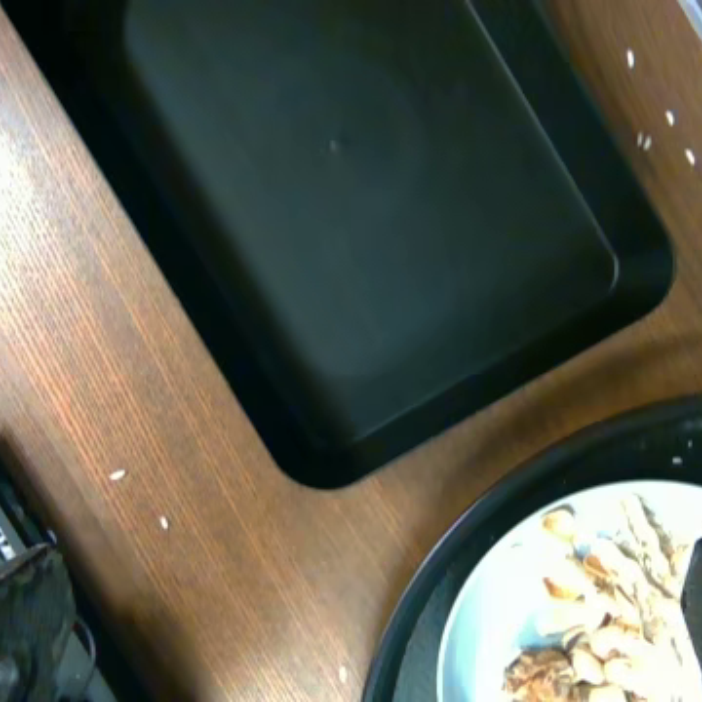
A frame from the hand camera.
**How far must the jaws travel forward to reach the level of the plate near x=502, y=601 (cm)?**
14.4 cm.

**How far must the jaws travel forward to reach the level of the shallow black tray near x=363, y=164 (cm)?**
23.2 cm.

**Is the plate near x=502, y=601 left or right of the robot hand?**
Right.

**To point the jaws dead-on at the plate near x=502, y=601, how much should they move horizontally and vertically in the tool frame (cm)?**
Right 5.6 cm; down 16.3 cm.

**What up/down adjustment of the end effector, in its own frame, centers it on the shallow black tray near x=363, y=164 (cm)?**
Up 2.1 cm.

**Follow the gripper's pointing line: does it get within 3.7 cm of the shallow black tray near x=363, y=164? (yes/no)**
Yes.

